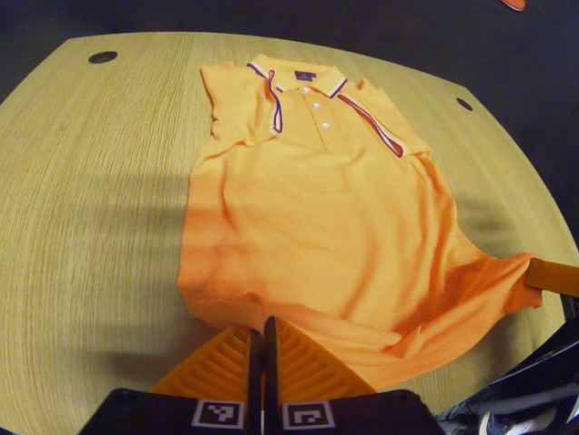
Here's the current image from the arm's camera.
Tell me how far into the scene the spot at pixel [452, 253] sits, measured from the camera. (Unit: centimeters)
It's roughly 22.8 cm from the lens.
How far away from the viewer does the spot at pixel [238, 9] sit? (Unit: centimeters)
39.8 cm, roughly.
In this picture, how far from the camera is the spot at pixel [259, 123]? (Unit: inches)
10.3 in from the camera.
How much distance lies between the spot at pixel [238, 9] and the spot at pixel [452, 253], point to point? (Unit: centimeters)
54.6 cm or so.
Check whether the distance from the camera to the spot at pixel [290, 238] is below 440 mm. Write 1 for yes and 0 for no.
1
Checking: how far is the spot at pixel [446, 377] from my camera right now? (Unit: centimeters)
About 16.7 cm.
